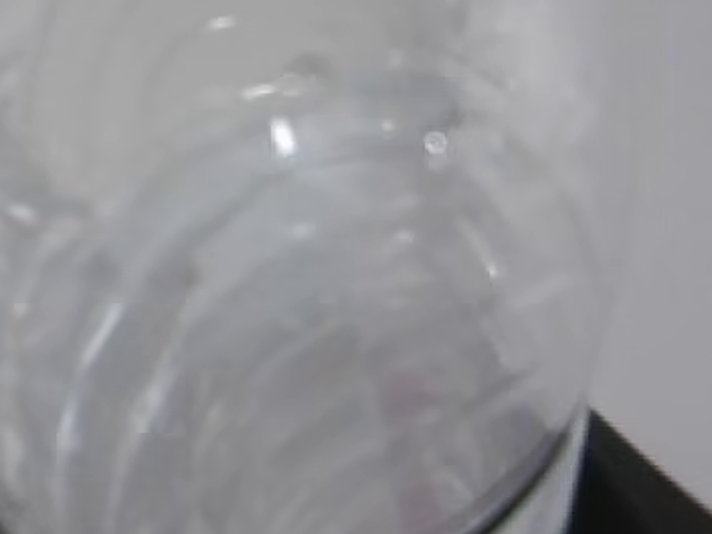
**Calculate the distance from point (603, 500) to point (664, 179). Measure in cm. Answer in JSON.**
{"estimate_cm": 26}

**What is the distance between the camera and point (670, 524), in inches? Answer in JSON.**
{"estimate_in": 3}

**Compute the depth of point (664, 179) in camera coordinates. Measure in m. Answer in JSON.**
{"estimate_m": 0.33}

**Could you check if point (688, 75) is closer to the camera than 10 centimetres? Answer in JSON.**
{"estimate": false}

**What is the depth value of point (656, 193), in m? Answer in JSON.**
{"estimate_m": 0.33}

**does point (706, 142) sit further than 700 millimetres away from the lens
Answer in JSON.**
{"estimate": false}

